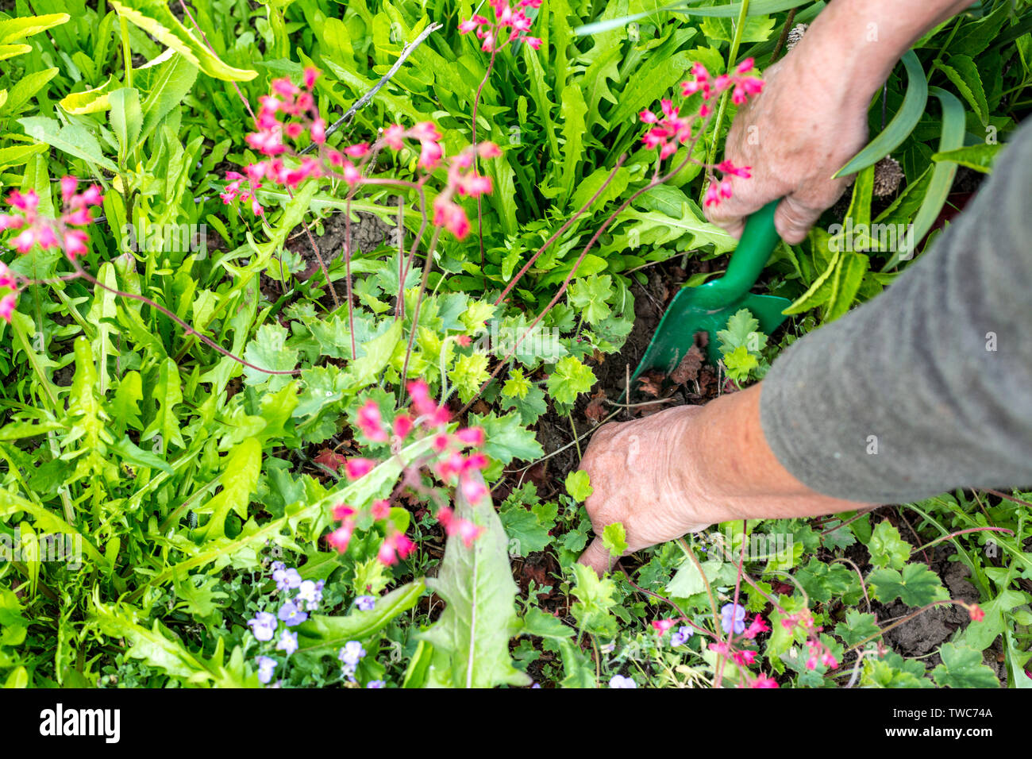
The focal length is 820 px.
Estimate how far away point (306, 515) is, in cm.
41.4
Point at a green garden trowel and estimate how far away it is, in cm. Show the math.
Position in the image: (719, 299)
Edge pixels: (633, 380), (777, 200)
Size in the image = sqrt((777 - 633)^2 + (380 - 200)^2) = 231 px
True size ≈ 15.5 cm
Distance from the camera = focal length * true size / size in the image = 820 * 15.5 / 231 = 55.0 cm
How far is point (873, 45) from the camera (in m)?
0.38
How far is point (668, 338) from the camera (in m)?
0.57
